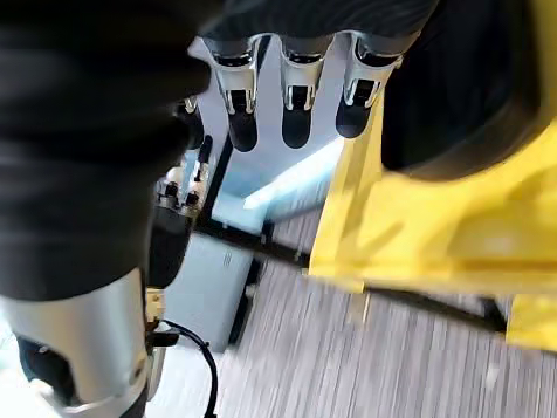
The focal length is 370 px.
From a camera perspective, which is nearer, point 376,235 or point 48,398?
point 48,398

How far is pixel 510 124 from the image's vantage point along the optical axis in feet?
0.978

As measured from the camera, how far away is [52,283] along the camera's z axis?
0.064 meters

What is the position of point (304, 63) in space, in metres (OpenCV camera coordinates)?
(0.011, -0.058, 0.147)

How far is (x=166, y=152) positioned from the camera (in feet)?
0.201

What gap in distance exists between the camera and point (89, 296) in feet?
0.224

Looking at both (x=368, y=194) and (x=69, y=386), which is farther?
(x=368, y=194)

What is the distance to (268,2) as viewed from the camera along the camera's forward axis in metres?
0.078

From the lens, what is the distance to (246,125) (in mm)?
192

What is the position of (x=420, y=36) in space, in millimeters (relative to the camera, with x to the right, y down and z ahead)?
(165, -200, 425)

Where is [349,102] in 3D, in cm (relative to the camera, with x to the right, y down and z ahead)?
(3.2, -4.8, 16.5)

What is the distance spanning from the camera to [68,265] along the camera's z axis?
0.063 metres

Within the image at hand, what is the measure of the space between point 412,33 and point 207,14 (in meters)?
0.064

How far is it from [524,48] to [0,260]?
1.194 feet

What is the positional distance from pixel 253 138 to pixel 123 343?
144 millimetres

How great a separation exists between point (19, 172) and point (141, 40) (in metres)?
0.025

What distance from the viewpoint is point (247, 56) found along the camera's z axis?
0.465ft

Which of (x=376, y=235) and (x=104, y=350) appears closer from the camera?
(x=104, y=350)

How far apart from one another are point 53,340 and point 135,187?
0.036 metres

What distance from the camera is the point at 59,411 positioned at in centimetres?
8.3

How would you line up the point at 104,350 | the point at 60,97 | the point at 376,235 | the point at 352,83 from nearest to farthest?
the point at 60,97 < the point at 104,350 < the point at 352,83 < the point at 376,235

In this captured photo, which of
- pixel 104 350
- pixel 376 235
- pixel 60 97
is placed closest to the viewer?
pixel 60 97

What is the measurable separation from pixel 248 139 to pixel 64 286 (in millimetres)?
150
